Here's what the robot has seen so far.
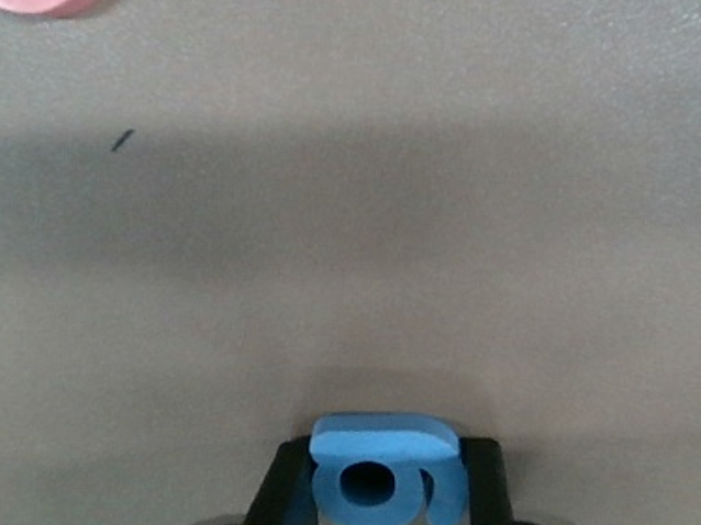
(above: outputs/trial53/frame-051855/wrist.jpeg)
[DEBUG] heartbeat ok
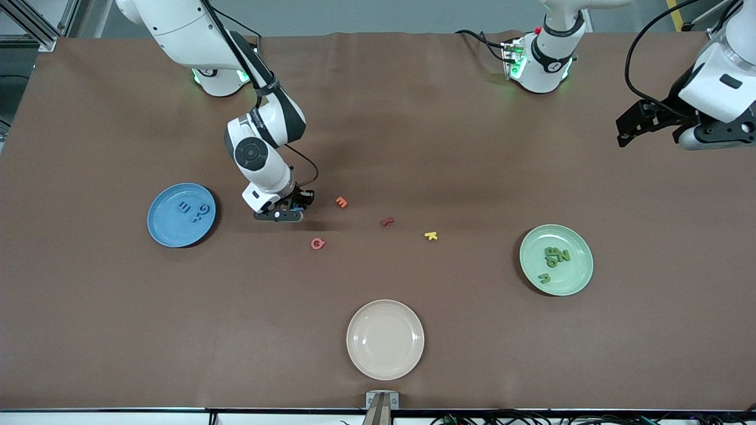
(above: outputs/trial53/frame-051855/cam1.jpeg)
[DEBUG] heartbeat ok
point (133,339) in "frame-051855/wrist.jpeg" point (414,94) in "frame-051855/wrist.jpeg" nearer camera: point (414,94) in "frame-051855/wrist.jpeg"
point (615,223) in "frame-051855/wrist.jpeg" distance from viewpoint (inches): 5.5
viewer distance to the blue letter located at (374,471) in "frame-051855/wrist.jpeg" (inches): 6.2
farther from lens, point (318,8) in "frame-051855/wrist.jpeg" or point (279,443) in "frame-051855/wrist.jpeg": point (279,443) in "frame-051855/wrist.jpeg"
